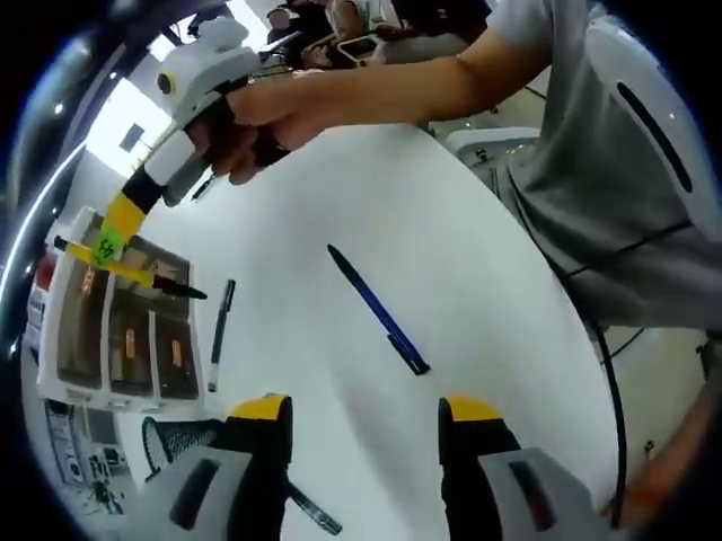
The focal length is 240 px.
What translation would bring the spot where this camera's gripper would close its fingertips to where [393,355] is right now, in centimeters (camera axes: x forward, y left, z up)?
(5.6, -2.4, -0.4)

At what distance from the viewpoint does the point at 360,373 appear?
0.603 ft

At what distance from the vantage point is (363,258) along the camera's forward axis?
0.21m

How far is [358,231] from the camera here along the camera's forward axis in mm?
227

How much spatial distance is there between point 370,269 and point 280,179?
8.31 inches

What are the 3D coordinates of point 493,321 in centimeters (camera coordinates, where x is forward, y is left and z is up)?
(16.1, -9.7, -2.7)

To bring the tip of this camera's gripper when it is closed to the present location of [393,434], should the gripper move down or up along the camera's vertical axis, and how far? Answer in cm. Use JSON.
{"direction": "down", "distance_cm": 6.5}

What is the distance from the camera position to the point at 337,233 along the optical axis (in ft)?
0.77

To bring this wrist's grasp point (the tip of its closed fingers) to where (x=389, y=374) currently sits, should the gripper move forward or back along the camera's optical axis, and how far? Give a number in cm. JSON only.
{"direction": "forward", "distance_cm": 5.2}

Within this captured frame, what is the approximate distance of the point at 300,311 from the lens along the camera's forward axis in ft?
0.72

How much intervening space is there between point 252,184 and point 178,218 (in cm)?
29.2

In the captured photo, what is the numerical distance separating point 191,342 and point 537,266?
16.02 inches

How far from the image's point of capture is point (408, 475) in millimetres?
143

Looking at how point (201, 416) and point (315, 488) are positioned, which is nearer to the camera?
point (315, 488)

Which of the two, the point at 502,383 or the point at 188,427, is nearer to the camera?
the point at 502,383

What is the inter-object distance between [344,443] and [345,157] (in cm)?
31.4

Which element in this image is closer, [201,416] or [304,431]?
[304,431]

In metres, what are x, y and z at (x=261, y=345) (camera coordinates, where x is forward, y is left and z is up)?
(0.226, 0.109, -0.062)

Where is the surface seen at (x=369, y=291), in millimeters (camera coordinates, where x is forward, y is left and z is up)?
(198, -3, -4)

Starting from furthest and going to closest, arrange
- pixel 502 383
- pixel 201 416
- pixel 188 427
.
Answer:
1. pixel 201 416
2. pixel 188 427
3. pixel 502 383

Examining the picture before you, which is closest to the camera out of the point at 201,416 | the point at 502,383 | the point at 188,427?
the point at 502,383

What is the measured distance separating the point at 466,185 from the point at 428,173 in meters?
0.04

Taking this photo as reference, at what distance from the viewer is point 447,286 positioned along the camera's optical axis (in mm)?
182

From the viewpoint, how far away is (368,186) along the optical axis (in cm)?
24.2

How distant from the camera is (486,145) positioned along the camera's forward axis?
421 mm

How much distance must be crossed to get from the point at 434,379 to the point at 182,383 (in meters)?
0.29

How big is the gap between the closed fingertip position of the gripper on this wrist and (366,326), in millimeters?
73
